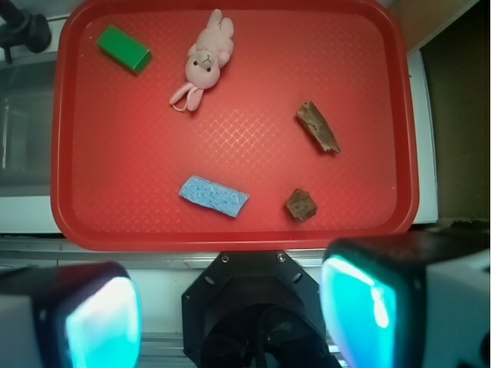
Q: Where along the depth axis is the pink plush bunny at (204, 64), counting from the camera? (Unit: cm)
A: 26.2cm
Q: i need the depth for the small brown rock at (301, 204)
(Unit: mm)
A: 270mm
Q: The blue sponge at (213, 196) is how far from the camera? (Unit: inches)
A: 10.6in
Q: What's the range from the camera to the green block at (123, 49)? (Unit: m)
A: 0.273m
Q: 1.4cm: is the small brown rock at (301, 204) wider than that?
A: Yes
